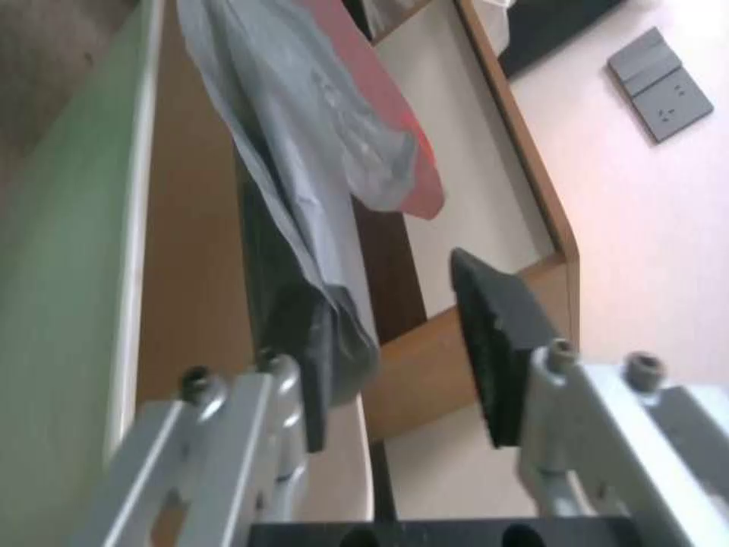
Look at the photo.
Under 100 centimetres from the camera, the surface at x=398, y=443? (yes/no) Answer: yes
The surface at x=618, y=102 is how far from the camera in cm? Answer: 70.7 centimetres
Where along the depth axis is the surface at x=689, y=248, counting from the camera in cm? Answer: 59.0 centimetres
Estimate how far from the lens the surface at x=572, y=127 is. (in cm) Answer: 73.6 centimetres
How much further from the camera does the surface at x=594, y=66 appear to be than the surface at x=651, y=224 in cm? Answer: 12.6 centimetres
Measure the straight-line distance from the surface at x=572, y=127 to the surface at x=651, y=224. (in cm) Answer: 20.7 centimetres
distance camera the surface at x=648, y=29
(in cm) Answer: 71.5 centimetres
